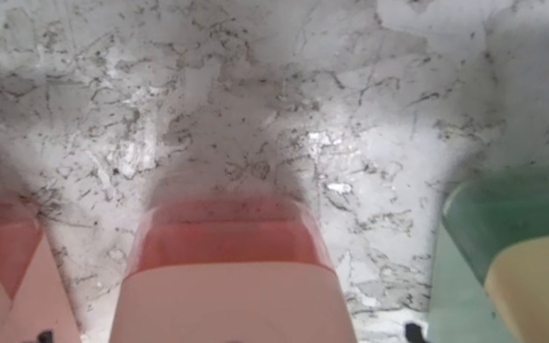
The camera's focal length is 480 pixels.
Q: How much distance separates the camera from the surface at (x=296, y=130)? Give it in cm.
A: about 13.7 centimeters
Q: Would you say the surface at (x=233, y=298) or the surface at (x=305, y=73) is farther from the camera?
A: the surface at (x=305, y=73)
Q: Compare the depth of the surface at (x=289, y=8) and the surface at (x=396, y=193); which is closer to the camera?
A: the surface at (x=289, y=8)
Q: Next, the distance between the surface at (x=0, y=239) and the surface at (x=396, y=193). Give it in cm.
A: about 11.5 centimeters
